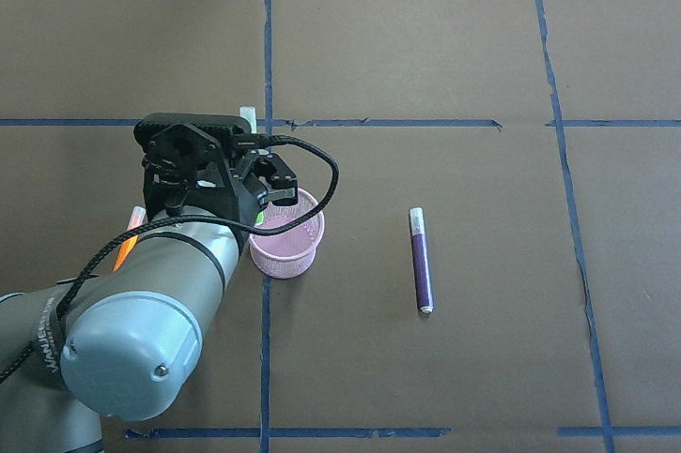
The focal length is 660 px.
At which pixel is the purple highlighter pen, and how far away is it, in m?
(417, 216), 0.851 m
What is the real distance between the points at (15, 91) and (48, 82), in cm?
4.5
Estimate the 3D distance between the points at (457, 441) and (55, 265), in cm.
52.9
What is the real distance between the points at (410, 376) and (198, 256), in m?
0.43
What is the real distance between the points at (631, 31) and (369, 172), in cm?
45.1
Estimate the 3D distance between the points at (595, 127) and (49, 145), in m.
0.74
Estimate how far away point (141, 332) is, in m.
0.38
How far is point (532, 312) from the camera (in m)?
0.81
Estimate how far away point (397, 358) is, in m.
0.79
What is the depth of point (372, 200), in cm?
85.8
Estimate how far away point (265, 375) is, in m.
0.78
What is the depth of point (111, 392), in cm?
39.8
